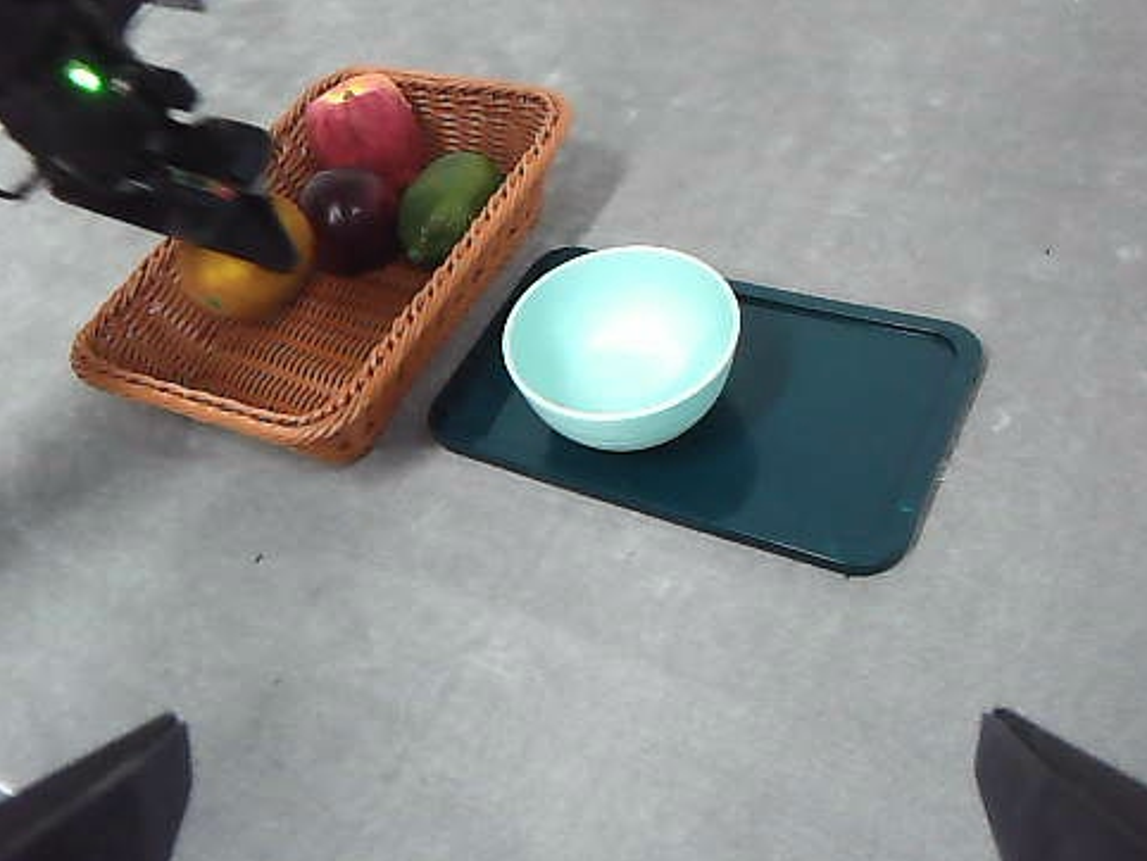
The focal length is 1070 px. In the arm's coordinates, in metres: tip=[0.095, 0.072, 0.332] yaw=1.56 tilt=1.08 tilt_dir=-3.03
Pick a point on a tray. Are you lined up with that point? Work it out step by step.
Tray: at (848, 431)
Spot straight below the gripper: below the picture
Error right in the picture ≈ 0.069 m
Error up in the picture ≈ 0.315 m
Picture right, in the arm's axes = (cos(yaw), sin(yaw)) = (cos(1.56), sin(1.56)) = (0.011, 1.000)
Picture up, in the arm's axes = (-sin(yaw), cos(yaw)) = (-1.000, 0.011)
Move = error right · picture right + error up · picture up = 0.069 · (0.011, 1.000) + 0.315 · (-1.000, 0.011) = (-0.314, 0.072) m
Target = tip + move = (0.095, 0.072) + (-0.314, 0.072) = (-0.219, 0.144) m
Length of the move = √((-0.314)² + 0.072²) = 0.322 m
Lined up (within 0.02 m)? 0.322 ≥ 0.02, so no
